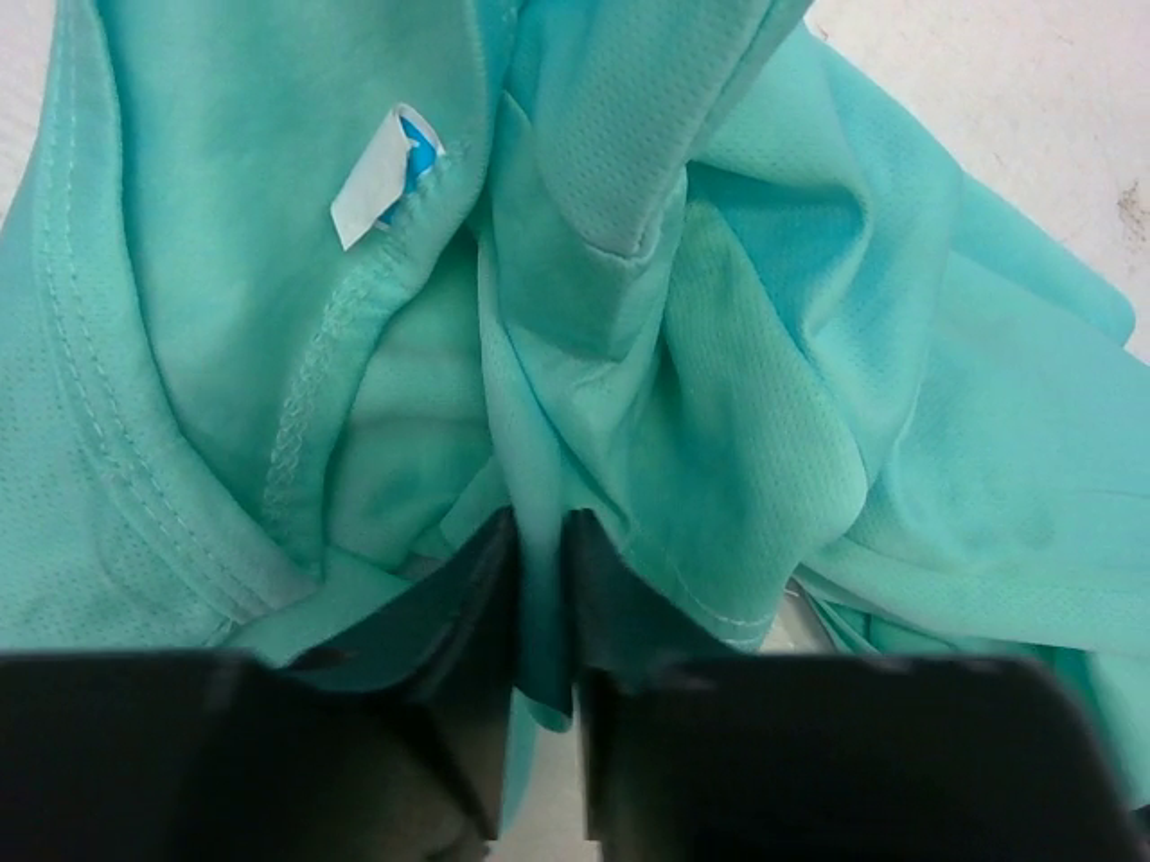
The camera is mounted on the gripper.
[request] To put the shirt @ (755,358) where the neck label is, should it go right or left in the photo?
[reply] left
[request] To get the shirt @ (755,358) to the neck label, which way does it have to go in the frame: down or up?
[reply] up
